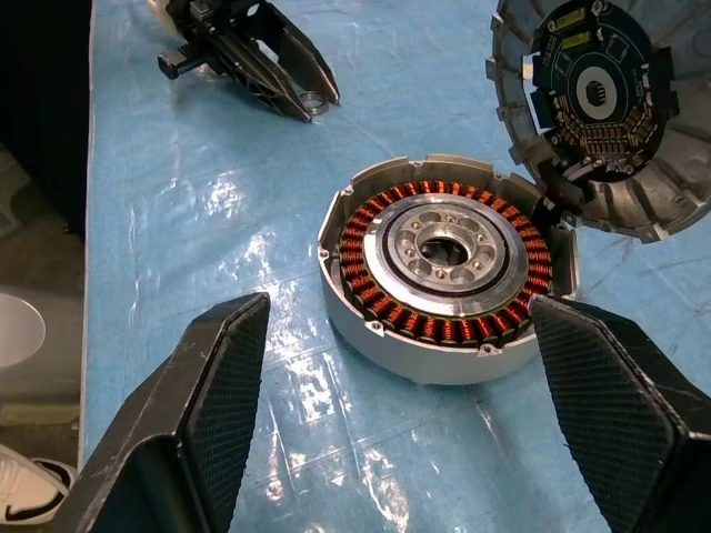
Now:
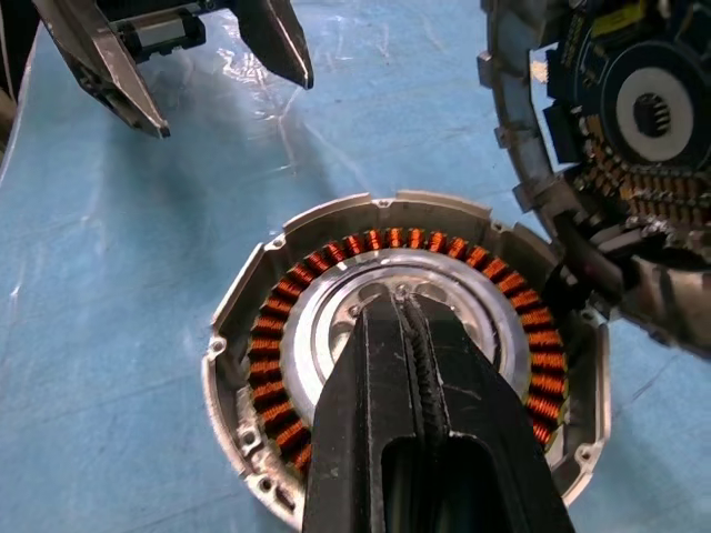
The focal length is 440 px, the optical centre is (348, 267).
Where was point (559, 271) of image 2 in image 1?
[542, 201]
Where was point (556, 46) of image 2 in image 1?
[539, 53]
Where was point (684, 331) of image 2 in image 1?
[618, 220]
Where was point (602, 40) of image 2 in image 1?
[568, 51]
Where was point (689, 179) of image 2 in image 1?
[616, 128]
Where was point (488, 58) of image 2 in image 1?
[493, 60]
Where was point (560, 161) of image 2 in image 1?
[541, 127]
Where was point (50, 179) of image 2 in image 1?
[136, 150]
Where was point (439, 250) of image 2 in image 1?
[458, 193]
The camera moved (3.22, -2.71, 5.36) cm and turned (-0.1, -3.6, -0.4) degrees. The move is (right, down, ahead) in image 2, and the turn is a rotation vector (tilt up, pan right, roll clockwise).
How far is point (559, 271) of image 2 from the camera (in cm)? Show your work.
In image 1: (542, 201)
Lens distortion: small
Corrected for the turn = (542, 201) rotated by (0.1, 3.6, 0.4) degrees = (577, 200)
Disparity in y = 200 - 271 = -71 px
Pixels from centre = 200 - 267 = -67 px
Depth = (focal length * move down - pixels from centre * move ahead) / disparity = (440 * (-2.71) - (-67) * 5.36) / (-71) = (-1192.4 - (-359.12)) / (-71) = -833.28 / (-71) = 11.7 cm
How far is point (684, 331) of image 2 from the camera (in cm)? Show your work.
In image 1: (618, 220)
Lens distortion: small
Corrected for the turn = (618, 220) rotated by (0.1, 3.6, 0.4) degrees = (658, 219)
Disparity in y = 219 - 331 = -112 px
Pixels from centre = 219 - 267 = -48 px
Depth = (focal length * move down - pixels from centre * move ahead) / disparity = (440 * (-2.71) - (-48) * 5.36) / (-112) = (-1192.4 - (-257.28)) / (-112) = -935.12 / (-112) = 8.3 cm
